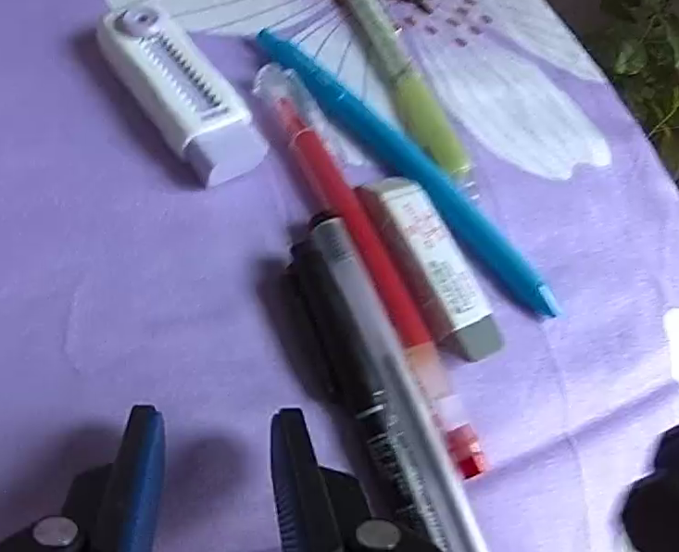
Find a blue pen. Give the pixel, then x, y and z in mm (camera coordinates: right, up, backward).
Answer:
(408, 160), at (23, 38, -186)

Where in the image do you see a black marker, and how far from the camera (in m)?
(347, 327), 0.148 m

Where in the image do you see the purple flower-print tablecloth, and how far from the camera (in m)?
(0, 253), 0.133 m

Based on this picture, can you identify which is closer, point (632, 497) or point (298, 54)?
point (632, 497)

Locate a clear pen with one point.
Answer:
(426, 447)

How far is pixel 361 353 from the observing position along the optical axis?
0.146 metres

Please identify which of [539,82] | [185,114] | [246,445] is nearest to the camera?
[246,445]

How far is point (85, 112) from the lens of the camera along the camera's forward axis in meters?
0.163

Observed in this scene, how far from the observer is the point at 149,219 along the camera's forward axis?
153 mm

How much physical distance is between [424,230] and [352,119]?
4.9cm

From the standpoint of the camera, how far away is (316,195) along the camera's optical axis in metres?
0.175

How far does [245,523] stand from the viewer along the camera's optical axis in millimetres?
124

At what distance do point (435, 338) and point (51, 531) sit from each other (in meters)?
0.116

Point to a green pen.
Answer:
(398, 68)

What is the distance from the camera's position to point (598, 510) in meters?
0.157

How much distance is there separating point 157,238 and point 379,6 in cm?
14.4

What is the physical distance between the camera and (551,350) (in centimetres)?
17.7

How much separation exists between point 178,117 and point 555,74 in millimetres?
194

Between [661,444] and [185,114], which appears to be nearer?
[661,444]

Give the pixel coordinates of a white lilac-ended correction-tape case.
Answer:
(181, 95)

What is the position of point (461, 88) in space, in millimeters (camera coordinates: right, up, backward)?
(53, 77, -225)

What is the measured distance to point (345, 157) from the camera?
0.610ft

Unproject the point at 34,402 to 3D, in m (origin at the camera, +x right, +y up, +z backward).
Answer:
(-0.072, -0.031, -0.120)
